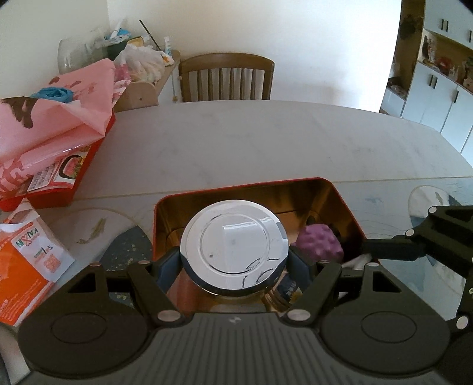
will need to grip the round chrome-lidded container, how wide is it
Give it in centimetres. 6.9 cm
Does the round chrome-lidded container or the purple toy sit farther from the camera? the purple toy
